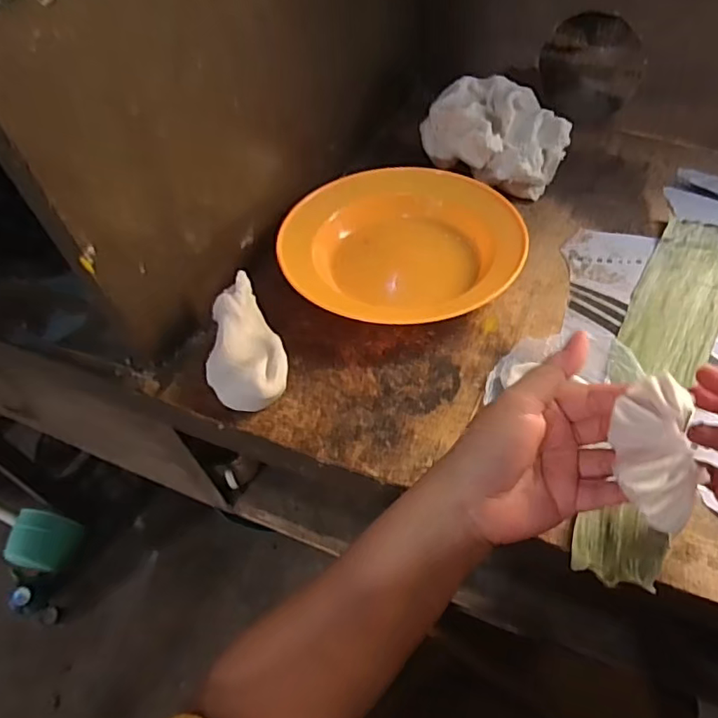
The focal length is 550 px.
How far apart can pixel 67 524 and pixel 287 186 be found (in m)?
0.932

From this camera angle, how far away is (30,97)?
0.346 m

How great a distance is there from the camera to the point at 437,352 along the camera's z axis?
461mm

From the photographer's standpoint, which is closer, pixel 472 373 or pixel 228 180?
pixel 472 373

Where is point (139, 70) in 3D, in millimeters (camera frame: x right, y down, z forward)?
(-130, -177, 401)

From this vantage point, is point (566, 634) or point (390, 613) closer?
point (390, 613)

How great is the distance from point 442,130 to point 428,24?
19.2 centimetres

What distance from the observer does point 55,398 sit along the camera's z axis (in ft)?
2.427

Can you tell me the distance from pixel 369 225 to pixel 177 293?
0.590 ft

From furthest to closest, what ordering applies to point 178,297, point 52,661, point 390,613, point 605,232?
point 52,661, point 605,232, point 178,297, point 390,613

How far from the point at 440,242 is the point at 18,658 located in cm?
109.8

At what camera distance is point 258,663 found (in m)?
0.287

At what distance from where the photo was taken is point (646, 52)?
600 millimetres

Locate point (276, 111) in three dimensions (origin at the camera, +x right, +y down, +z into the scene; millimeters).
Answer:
(-63, -210, 527)

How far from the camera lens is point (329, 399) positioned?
0.440 m

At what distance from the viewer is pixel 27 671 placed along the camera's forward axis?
1.061 m

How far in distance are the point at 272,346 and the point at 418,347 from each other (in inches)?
4.60

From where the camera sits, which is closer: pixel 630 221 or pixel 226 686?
pixel 226 686

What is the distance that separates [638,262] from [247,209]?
1.192 ft

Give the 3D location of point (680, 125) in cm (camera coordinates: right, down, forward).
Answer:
(38.6, -27.6, 62.8)

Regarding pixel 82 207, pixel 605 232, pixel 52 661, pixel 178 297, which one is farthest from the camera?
pixel 52 661

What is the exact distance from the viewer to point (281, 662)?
0.932 ft

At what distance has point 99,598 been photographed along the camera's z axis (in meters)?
1.129
